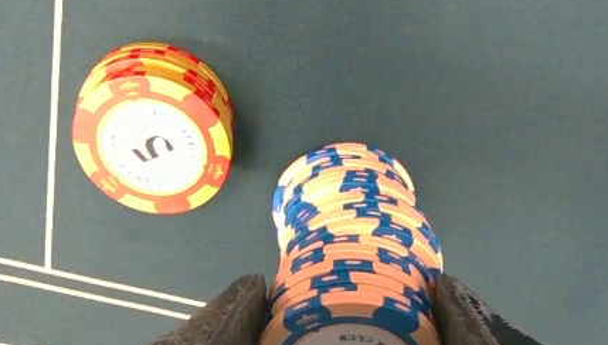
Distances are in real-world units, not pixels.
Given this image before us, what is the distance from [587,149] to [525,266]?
4.5 centimetres

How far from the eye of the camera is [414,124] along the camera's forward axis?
17.2 centimetres

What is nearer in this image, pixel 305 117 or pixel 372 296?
pixel 372 296

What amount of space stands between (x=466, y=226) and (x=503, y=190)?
0.016 metres

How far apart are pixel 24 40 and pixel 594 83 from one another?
0.150 meters

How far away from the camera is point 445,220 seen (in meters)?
0.187

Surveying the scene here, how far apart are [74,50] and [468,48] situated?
10.2cm

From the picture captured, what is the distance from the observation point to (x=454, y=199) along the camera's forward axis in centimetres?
18.3

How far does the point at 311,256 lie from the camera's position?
0.447 feet

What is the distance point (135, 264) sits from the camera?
0.669 ft

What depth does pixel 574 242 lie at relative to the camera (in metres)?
0.189

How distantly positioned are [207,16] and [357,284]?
3.16 inches

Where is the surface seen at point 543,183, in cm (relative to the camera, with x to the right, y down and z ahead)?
(7.2, 0.3, 17.9)

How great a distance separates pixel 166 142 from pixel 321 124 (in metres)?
0.042

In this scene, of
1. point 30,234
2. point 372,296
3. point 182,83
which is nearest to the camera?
point 372,296

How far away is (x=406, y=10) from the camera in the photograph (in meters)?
0.156

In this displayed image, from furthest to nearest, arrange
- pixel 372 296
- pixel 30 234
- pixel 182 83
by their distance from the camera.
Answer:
pixel 30 234, pixel 182 83, pixel 372 296

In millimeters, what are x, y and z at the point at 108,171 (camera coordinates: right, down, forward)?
(-51, 0, 166)

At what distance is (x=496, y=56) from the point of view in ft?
0.525

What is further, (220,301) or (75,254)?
(75,254)

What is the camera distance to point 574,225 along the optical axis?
185mm

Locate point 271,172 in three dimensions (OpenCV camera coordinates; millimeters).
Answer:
(-9, 0, 183)

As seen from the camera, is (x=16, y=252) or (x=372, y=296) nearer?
(x=372, y=296)
